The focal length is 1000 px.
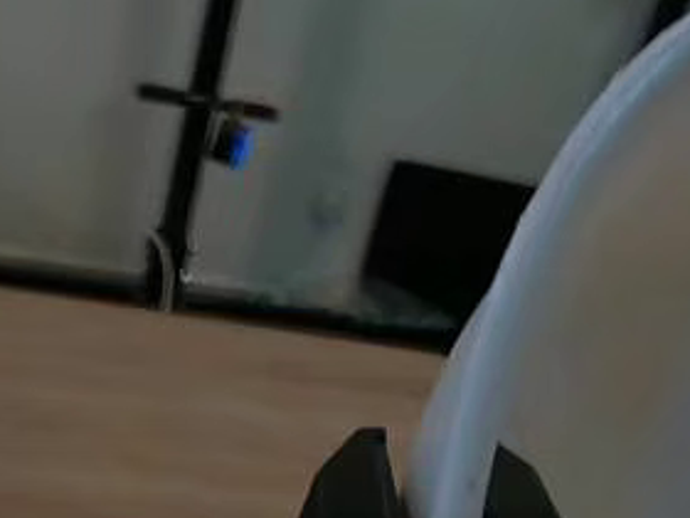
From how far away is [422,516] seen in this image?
7.5 centimetres

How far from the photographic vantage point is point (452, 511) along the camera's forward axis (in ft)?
0.24

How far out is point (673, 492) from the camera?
0.404 feet

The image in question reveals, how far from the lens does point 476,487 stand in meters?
0.07

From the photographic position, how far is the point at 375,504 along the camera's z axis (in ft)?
0.25

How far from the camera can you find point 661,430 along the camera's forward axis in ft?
0.40
